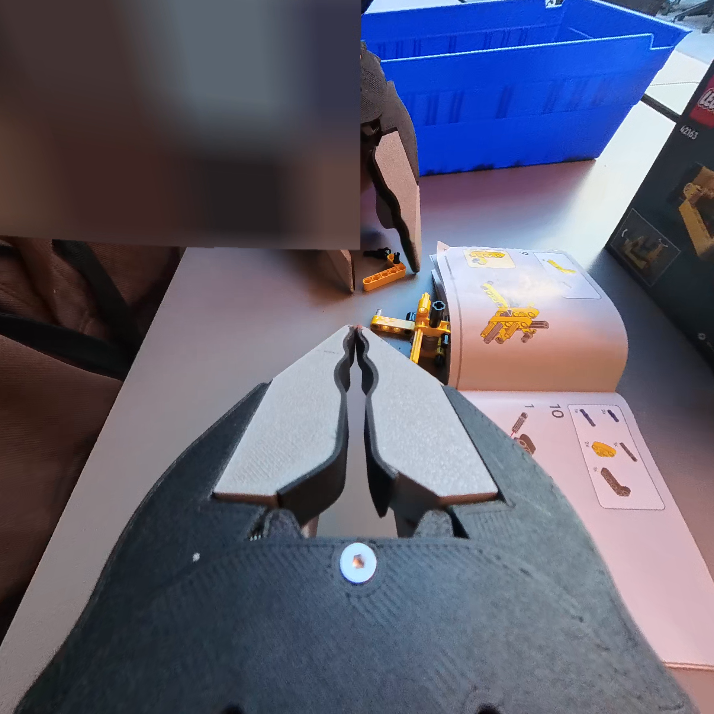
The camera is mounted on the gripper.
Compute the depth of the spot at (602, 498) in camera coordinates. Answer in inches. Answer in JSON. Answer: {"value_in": 5.9}
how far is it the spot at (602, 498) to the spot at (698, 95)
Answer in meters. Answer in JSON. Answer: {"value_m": 0.235}
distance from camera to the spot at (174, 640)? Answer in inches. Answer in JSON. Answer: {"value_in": 1.6}
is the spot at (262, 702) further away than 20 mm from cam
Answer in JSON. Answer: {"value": true}
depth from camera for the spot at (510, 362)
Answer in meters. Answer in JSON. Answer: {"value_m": 0.181}
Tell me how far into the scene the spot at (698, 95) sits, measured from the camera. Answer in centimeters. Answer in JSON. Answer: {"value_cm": 17.3}
